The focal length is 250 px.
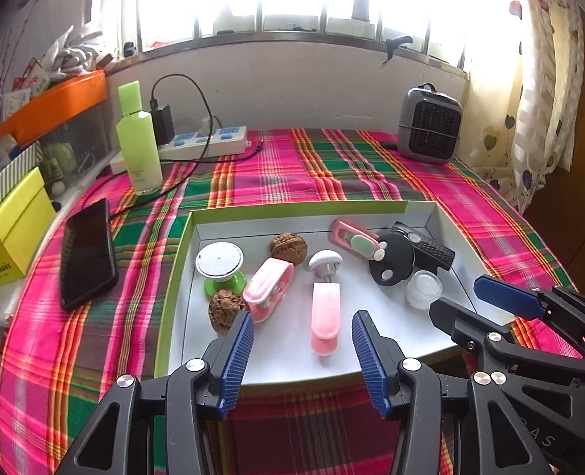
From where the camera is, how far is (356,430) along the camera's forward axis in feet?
0.360

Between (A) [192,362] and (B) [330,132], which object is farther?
(B) [330,132]

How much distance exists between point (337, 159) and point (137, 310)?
332mm

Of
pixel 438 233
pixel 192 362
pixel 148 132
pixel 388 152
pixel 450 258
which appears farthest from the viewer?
pixel 388 152

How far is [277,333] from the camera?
6.26 inches

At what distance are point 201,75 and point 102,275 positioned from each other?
47.2cm

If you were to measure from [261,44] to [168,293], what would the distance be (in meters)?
0.532

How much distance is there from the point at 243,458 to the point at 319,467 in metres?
0.044

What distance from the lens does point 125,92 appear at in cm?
20.7

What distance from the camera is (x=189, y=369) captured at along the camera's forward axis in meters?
0.072

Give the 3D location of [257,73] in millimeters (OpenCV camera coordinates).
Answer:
(-80, -364, 460)

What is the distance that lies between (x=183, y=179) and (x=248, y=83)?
0.312 m

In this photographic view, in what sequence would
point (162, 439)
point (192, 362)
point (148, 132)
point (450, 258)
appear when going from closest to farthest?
point (192, 362) → point (162, 439) → point (450, 258) → point (148, 132)

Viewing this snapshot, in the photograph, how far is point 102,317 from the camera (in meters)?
0.157

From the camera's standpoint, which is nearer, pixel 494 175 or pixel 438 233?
pixel 438 233

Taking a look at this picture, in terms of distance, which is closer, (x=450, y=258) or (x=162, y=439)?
(x=162, y=439)

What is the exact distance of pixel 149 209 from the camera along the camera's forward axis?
0.267m

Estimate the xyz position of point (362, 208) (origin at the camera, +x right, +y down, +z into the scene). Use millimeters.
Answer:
(64, -28, 221)

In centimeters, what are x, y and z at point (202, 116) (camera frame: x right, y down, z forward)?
(-20.8, -28.0, 49.9)

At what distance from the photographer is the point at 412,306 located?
17.4 cm

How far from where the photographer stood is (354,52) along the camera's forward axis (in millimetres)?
441

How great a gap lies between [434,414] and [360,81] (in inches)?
24.57

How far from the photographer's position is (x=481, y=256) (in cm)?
21.7
